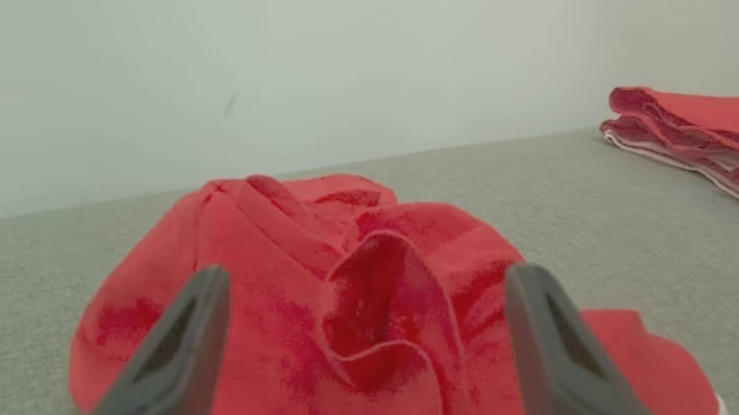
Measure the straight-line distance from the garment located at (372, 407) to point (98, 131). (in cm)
44.0
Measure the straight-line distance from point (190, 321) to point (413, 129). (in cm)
57.2
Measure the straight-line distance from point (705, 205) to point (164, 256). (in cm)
33.0
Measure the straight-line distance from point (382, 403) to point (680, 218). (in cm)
29.5
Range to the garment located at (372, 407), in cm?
15.2
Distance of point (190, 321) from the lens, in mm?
93
